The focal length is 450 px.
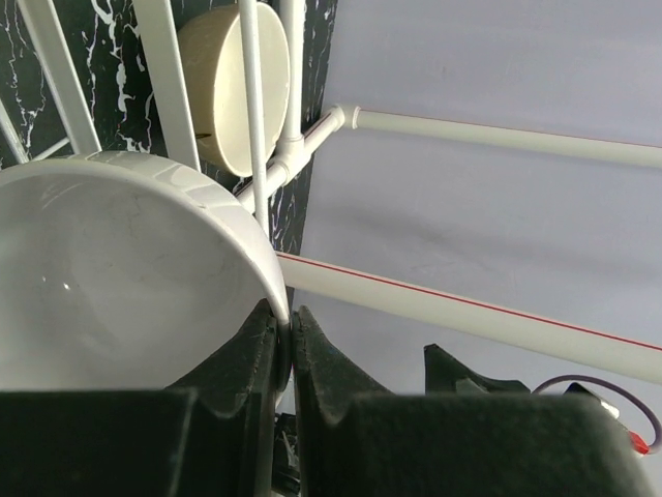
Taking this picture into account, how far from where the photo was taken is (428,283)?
0.72 metres

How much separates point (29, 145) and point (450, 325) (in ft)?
0.93

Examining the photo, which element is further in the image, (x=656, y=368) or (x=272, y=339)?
(x=656, y=368)

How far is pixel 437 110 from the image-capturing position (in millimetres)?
665

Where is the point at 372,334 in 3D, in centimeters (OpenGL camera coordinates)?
(6.9, -14.6, -76.7)

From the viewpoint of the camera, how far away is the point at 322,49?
59.8 centimetres

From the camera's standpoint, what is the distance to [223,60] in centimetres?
29.2

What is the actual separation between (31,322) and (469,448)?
0.17 metres

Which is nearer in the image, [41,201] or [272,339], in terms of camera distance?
[272,339]

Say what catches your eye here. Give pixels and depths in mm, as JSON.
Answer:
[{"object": "white bowl", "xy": [97, 269], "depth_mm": 163}]

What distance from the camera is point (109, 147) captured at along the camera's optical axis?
27.2 cm

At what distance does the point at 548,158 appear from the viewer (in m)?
0.63

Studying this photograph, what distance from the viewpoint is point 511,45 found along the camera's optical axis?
62.3 centimetres

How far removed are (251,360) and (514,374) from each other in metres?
0.71

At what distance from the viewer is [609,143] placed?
1.983ft

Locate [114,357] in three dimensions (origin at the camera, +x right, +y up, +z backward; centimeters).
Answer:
(-8.6, -4.3, -16.9)

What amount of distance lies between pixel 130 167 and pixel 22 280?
0.241ft

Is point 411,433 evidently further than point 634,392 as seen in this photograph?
No
